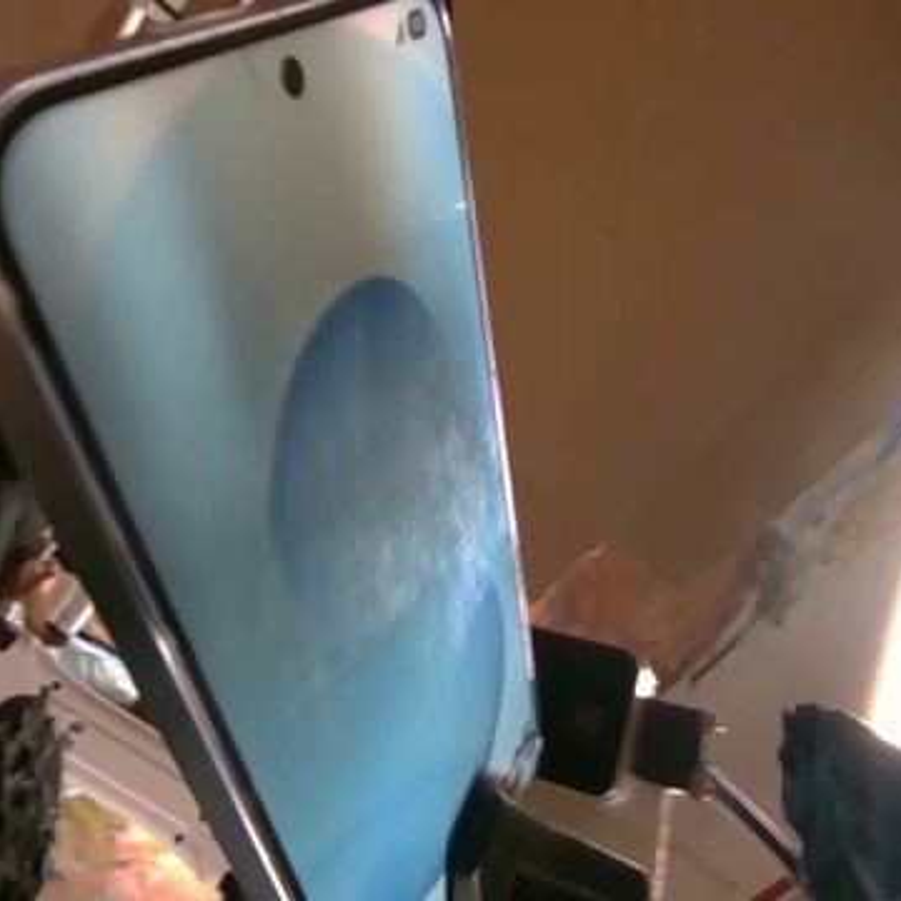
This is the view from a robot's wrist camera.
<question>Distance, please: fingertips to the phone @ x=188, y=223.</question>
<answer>about 63mm</answer>
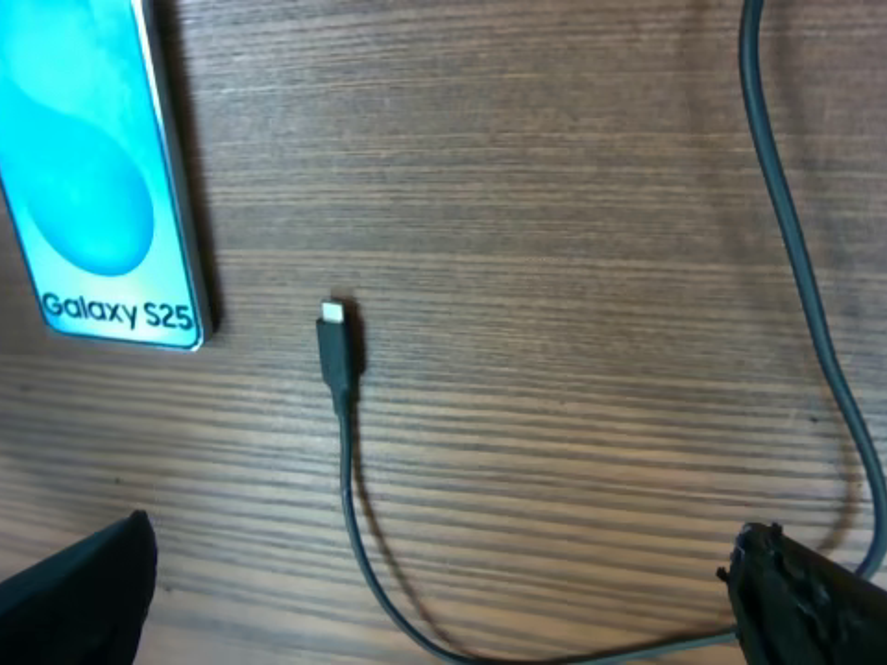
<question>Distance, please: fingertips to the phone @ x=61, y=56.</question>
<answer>about 180mm</answer>
